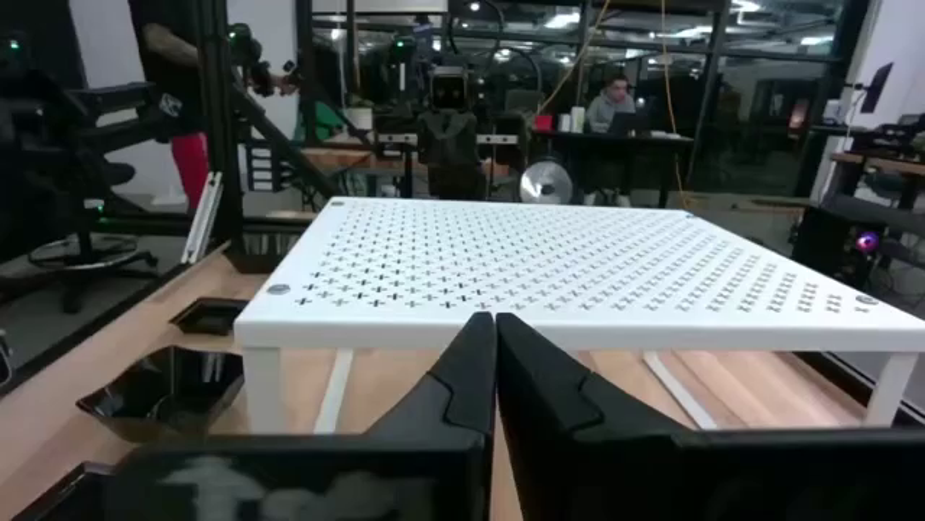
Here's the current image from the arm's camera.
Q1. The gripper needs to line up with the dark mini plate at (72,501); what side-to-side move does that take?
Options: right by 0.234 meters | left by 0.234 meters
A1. left by 0.234 meters

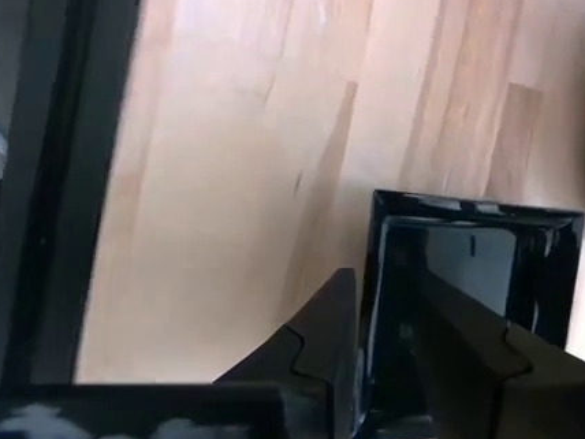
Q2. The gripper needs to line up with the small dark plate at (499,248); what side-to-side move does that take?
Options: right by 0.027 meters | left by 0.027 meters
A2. right by 0.027 meters

